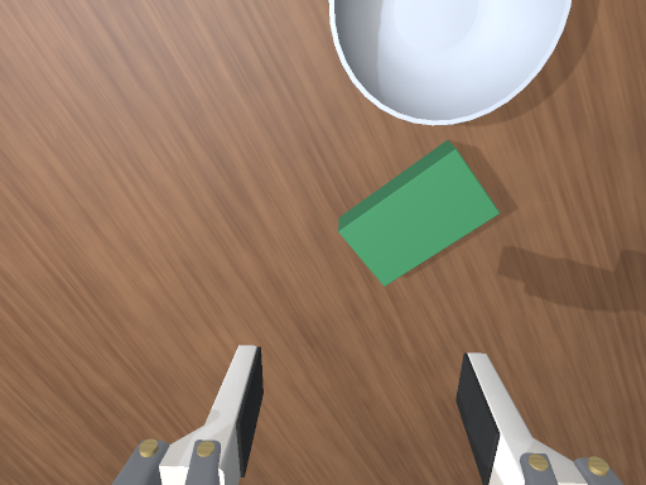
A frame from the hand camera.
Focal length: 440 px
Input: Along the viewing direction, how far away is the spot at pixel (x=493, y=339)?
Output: 39.7 cm
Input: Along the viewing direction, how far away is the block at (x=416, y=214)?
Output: 31.9 cm
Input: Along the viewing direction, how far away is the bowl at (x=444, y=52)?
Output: 29.8 cm
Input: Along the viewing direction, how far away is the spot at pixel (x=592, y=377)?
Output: 40.8 cm
